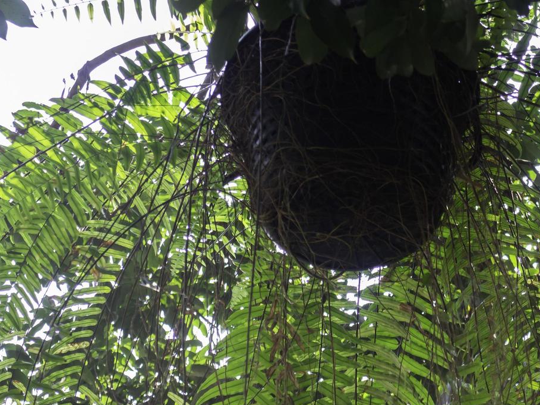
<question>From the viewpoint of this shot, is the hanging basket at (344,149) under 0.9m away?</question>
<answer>Nope.</answer>
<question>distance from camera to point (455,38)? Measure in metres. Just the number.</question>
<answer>1.23</answer>
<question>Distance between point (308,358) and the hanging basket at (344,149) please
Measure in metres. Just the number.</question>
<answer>0.46</answer>
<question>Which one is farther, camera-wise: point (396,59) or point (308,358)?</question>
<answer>point (308,358)</answer>
